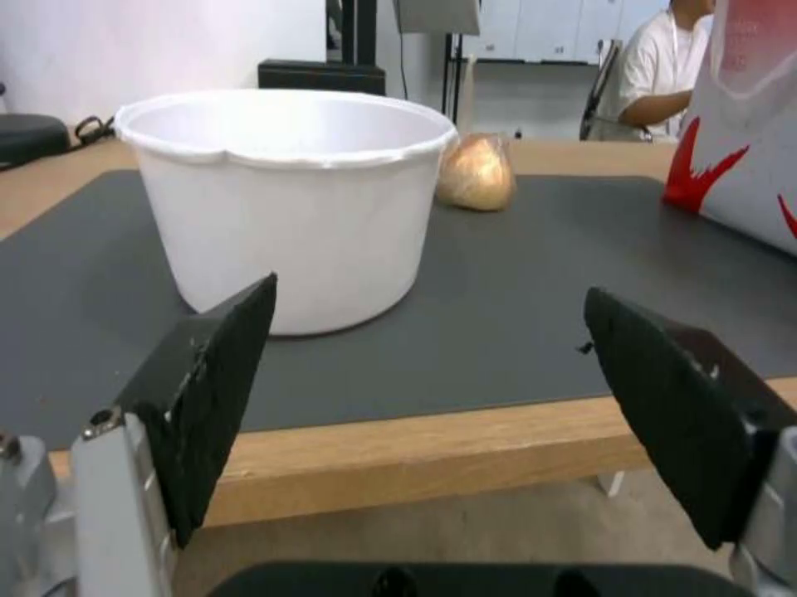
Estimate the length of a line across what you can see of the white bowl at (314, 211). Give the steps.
True size ≈ 17.5 cm
Edge pixels: (153, 211), (429, 211)
Size in pixels = 429 − 153 = 276 px
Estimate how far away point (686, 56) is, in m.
2.019
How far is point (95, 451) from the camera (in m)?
0.069
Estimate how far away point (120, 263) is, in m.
0.320
